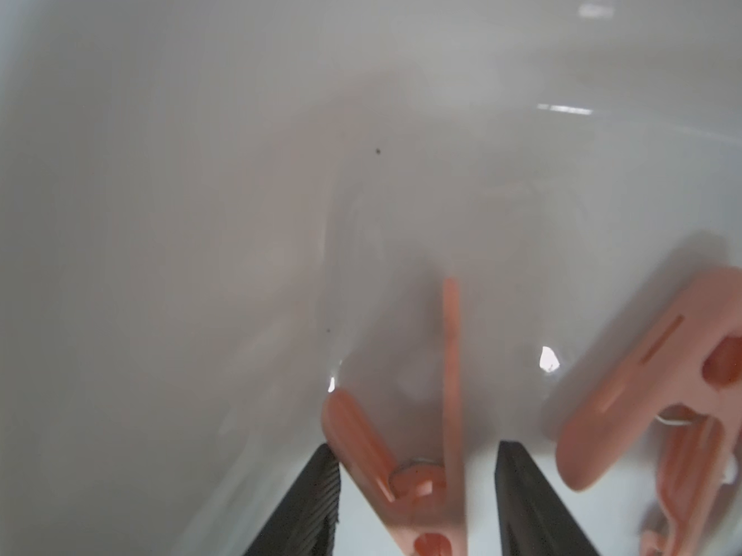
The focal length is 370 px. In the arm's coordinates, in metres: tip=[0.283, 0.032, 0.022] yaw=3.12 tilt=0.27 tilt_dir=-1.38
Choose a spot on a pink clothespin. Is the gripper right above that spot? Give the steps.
Pink clothespin: at (420, 475)
Going straight down, the gripper lands at: (419, 459)
Error right in the picture ~ 0.001 m
Error up in the picture ~ -0.002 m
Picture right, in the arm's axes = (cos(yaw), sin(yaw)) = (cos(3.12), sin(3.12)) = (-1.000, 0.022)
Picture up, in the arm's axes = (-sin(yaw), cos(yaw)) = (-0.022, -1.000)
Move = error right * picture right + error up * picture up = 0.001 * (-1.000, 0.022) + (-0.002) * (-0.022, -1.000) = (-0.001, 0.002) m
Goal = tip + move = (0.283, 0.032) + (-0.001, 0.002) = (0.282, 0.034) m
Distance to move = sqrt((-0.001)**2 + 0.002**2) = 0.002 m
Lined up (within 0.02 m)? 0.002 < 0.02, so yes
